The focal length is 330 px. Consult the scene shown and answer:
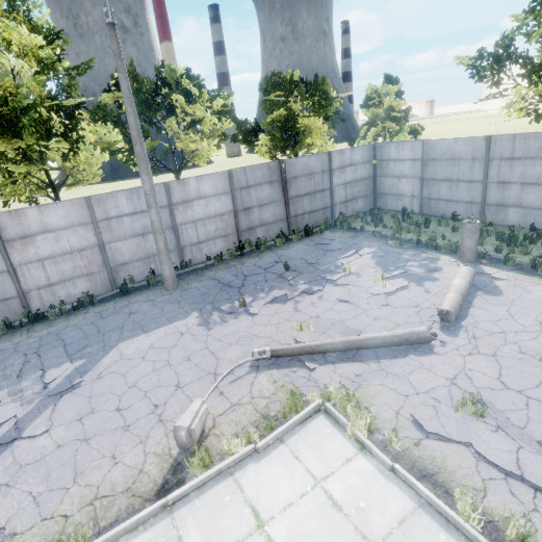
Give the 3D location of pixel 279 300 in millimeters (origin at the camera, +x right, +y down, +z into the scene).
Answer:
(225, 905, 10658)

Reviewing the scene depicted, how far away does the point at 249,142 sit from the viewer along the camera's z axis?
20.5 m

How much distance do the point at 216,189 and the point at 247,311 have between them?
21.0 feet

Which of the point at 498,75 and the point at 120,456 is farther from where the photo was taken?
the point at 498,75

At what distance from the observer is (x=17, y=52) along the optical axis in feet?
35.2

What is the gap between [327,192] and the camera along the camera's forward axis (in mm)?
17628

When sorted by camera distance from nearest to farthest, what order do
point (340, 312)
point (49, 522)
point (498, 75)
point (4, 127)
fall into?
point (49, 522) < point (340, 312) < point (4, 127) < point (498, 75)

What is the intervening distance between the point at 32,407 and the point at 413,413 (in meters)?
7.76

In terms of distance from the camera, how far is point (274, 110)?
17.9 metres

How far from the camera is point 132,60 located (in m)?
16.5

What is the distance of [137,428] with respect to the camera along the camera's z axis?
6372mm

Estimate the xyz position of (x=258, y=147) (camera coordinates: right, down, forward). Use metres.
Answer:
(-0.83, -7.69, 20.29)

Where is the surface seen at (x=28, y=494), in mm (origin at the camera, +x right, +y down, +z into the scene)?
(-3945, 3621, 5286)

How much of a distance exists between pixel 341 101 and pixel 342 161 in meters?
4.59

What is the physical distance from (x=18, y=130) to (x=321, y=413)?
12717 millimetres

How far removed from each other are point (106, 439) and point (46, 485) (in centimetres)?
107

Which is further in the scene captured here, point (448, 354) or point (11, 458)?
point (448, 354)

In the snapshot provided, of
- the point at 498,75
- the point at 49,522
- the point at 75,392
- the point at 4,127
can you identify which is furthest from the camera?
the point at 498,75

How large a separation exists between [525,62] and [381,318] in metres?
13.4

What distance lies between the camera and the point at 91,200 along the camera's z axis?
11.4 meters

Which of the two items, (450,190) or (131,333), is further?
(450,190)

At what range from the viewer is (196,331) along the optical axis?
30.9ft

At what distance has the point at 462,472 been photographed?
17.0 ft
